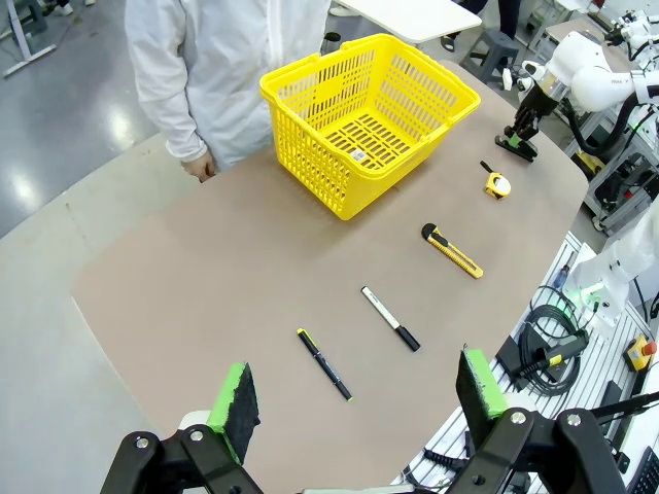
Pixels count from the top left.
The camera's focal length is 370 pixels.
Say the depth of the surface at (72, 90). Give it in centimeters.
It's roughly 190.5 centimeters from the lens.
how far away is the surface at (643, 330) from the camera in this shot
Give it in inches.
34.4 inches, roughly.
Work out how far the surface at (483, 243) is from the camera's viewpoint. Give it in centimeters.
Roughly 71.4 centimeters.
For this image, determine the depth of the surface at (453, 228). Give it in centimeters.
Maybe 71.5 centimeters.
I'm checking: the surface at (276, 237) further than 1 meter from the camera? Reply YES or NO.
NO.
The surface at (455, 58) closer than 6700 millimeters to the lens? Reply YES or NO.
YES.
